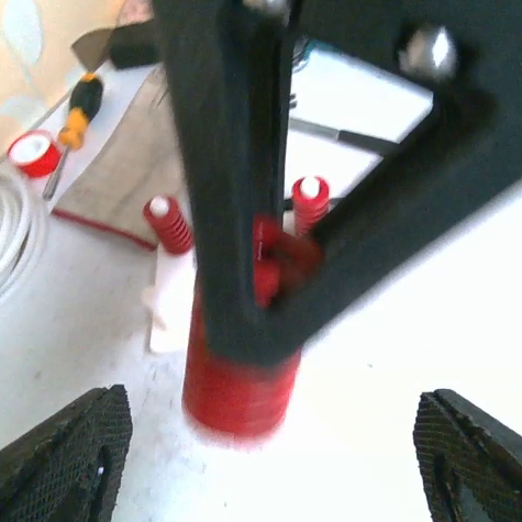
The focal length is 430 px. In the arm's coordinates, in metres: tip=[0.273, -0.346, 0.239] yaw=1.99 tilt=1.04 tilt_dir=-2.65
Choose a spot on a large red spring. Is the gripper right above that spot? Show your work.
Large red spring: at (163, 214)
Going straight down, the gripper lands at: (277, 414)
Gap right in the image ≈ -0.108 m
Gap up in the image ≈ 0.192 m
Image right, in the arm's axes = (cos(yaw), sin(yaw)) = (cos(1.99), sin(1.99)) = (-0.407, 0.913)
Image up, in the arm's axes = (-sin(yaw), cos(yaw)) = (-0.913, -0.407)
Move = gap right × image right + gap up × image up = -0.108 × (-0.407, 0.913) + 0.192 × (-0.913, -0.407) = (-0.131, -0.177) m
New position = tip + move = (0.273, -0.346) + (-0.131, -0.177) = (0.142, -0.523) m
Length of the move = √((-0.131)² + (-0.177)²) = 0.220 m
Lined up (within 0.02 m)? 0.220 ≥ 0.02, so no
